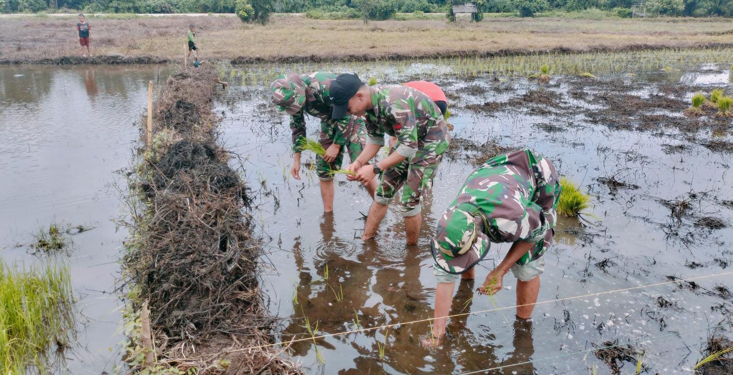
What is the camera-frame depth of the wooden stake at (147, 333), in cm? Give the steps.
Edge pixels: (143, 302), (151, 366)
Actual size parallel to the image plane ≈ 33.9 cm
Apparent size = √((151 − 143)² + (366 − 302)²) = 64 px
Focal length ≈ 480 px
Depth = focal length × actual size / apparent size = 480 × 33.9 / 64 = 254.2 cm
